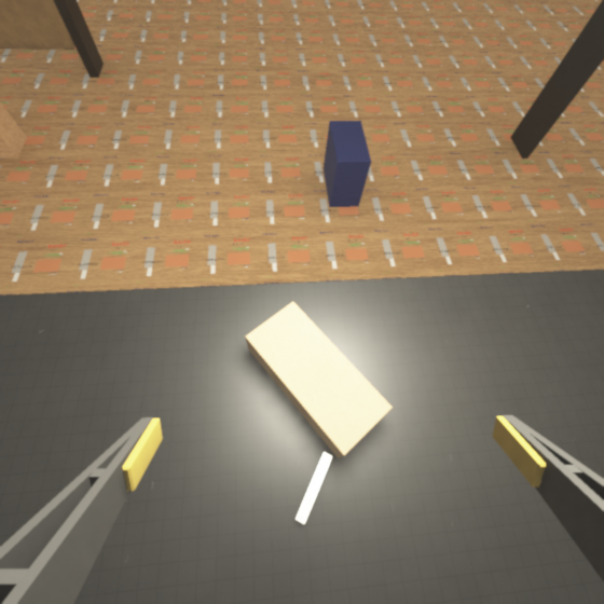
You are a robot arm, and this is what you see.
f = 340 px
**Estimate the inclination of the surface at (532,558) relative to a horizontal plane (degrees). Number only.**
0

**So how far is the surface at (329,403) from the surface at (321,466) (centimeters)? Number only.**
7.7

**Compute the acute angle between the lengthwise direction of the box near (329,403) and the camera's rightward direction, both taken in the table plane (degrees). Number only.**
49

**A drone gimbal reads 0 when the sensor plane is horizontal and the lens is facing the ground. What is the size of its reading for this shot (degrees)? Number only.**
28

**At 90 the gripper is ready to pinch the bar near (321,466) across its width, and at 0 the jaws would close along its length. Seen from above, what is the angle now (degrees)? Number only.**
63

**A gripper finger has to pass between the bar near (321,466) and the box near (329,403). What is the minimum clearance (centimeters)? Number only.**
0.4

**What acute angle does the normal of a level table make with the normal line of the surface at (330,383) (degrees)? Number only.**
0

